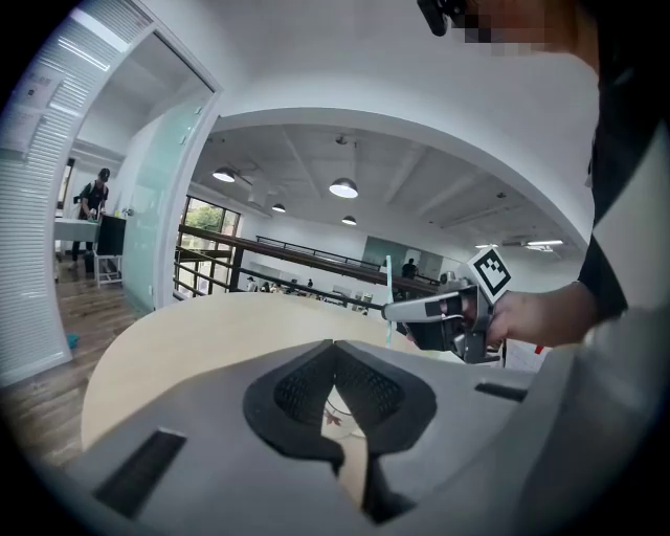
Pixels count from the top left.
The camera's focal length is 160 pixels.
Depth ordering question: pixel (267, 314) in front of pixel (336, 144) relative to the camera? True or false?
true

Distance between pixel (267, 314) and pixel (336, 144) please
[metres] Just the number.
4.0

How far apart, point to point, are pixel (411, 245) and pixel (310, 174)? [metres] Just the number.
5.0

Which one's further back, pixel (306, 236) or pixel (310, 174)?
pixel (306, 236)

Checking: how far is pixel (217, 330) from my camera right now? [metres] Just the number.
0.4

